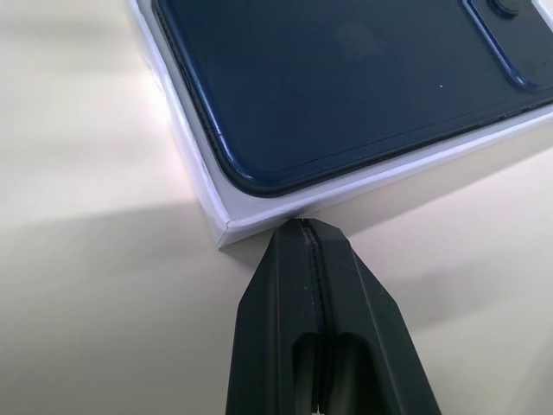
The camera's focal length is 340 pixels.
Distance (the white box at pixel x=260, y=207, the spot at pixel x=184, y=115) (centimetres):
3
the spot at pixel x=254, y=216 depth from viewpoint (centimetres):
8
the white box at pixel x=260, y=207 depth (centimetres):
8
est. distance the spot at pixel x=234, y=203 to the spot at pixel x=15, y=244 (centimetres):
6
